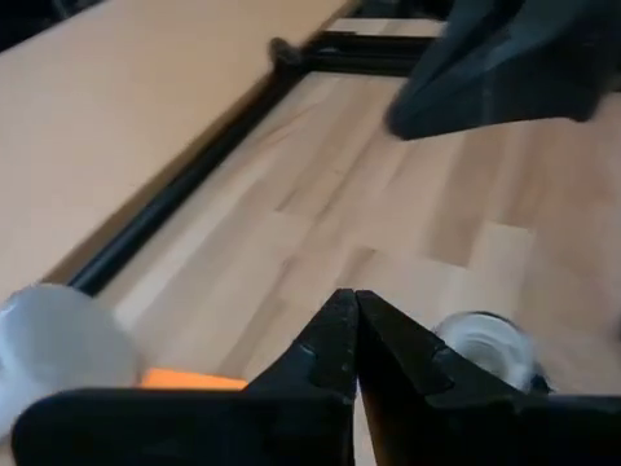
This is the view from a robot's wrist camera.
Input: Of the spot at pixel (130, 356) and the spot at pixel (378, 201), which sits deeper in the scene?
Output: The spot at pixel (378, 201)
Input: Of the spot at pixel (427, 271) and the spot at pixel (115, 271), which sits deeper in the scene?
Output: The spot at pixel (115, 271)
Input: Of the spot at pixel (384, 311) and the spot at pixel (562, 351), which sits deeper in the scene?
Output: The spot at pixel (562, 351)
